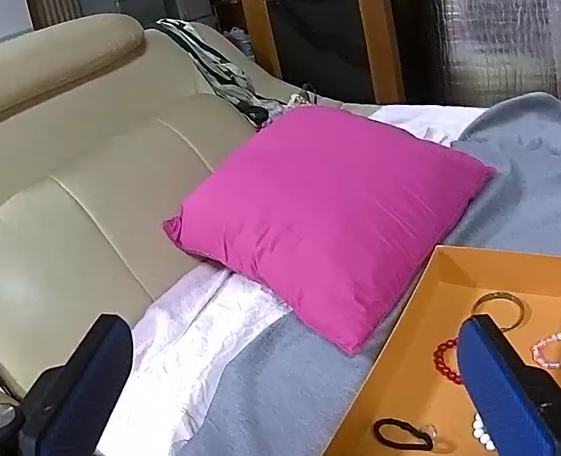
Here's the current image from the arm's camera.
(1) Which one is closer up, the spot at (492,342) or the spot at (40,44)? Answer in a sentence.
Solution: Comparing the spot at (492,342) and the spot at (40,44), the smaller distance from the camera belongs to the spot at (492,342).
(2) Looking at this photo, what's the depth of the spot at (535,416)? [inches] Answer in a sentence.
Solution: Seen from the camera, the spot at (535,416) lies at a depth of 2.8 inches.
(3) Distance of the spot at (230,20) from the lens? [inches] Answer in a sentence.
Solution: The spot at (230,20) appears at a camera distance of 188.5 inches.
